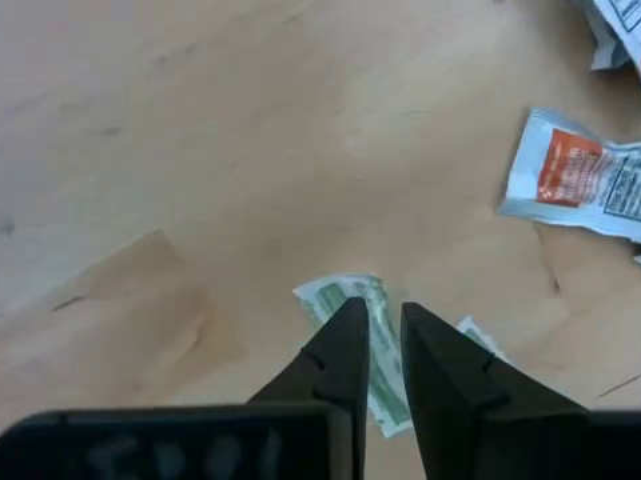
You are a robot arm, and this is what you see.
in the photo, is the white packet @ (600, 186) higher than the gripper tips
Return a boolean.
true
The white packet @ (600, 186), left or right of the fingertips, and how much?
right: 0.065 meters
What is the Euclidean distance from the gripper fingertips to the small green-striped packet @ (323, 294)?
0.027 meters
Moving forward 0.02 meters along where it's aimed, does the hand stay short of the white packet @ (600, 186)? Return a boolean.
true
